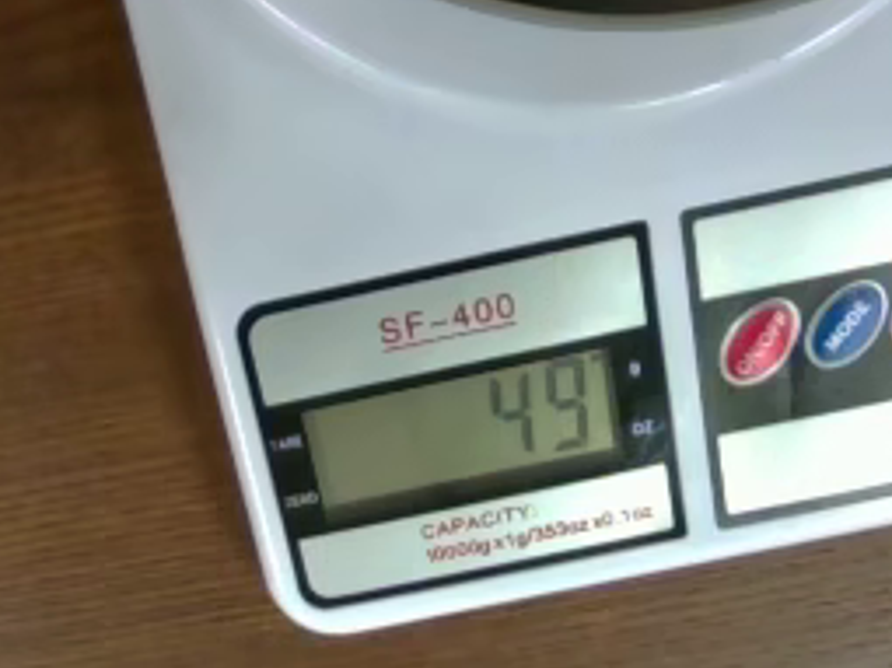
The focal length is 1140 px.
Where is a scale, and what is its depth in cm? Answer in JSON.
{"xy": [666, 264], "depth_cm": 18.5}
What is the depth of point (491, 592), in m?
0.20
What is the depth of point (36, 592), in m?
0.22
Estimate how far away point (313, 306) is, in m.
0.19
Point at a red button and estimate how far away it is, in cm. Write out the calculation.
Pixel: (767, 330)
Edge pixels: (724, 378), (794, 309)
Size in pixels = √((794 − 724)² + (378 − 309)²) = 98 px
Real size ≈ 1.6 cm
Distance = focal length × real size ÷ size in pixels = 1140 × 1.6 ÷ 98 = 18.6 cm
